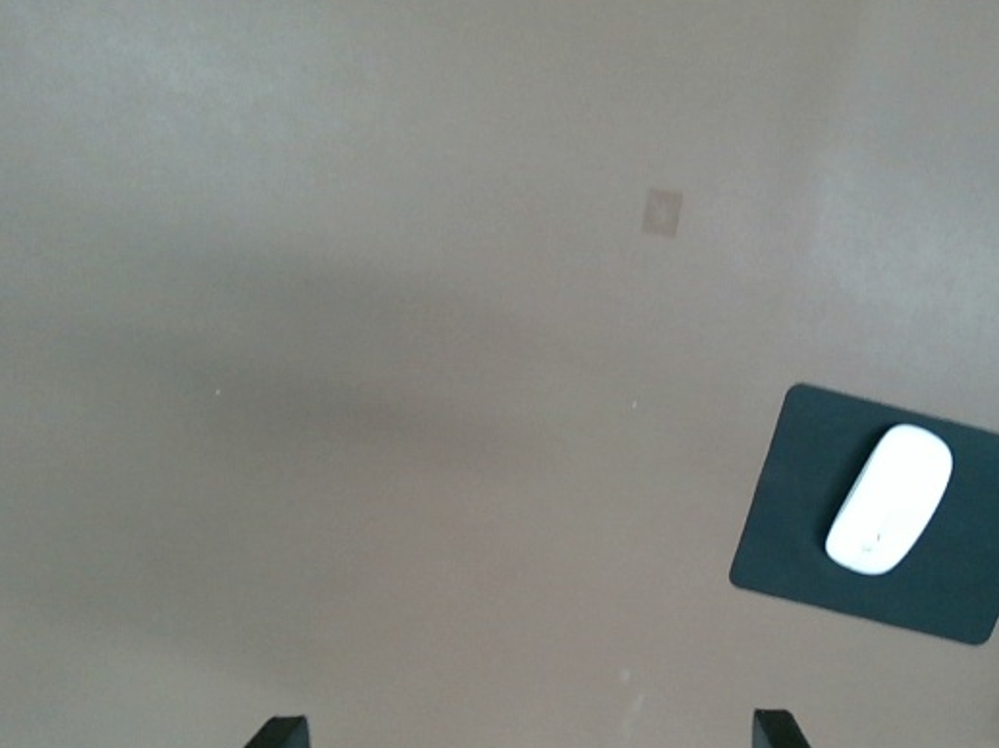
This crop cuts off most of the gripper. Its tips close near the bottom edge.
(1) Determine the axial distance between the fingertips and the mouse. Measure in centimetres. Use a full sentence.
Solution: Ignoring sideways offset, the mouse is ahead of the fingertips along the approach axis by 36cm.
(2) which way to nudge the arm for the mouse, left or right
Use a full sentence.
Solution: To reach the mouse, the hand has to go right.
